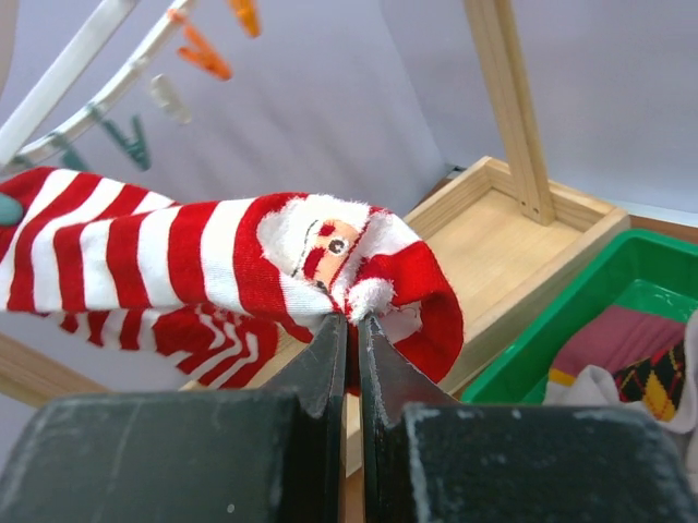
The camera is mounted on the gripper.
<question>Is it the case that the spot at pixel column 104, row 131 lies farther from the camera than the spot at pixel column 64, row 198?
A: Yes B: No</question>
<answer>A</answer>
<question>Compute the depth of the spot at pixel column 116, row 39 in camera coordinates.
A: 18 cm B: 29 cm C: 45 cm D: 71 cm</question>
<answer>C</answer>
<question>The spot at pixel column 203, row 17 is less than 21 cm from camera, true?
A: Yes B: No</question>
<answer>B</answer>
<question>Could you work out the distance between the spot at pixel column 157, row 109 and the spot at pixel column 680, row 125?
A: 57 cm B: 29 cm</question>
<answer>A</answer>
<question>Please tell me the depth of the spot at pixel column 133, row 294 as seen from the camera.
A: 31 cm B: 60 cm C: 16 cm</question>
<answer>C</answer>
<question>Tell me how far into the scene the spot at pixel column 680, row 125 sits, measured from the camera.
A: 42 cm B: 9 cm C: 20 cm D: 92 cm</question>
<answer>A</answer>
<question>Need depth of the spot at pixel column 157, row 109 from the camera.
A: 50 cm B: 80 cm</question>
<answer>A</answer>
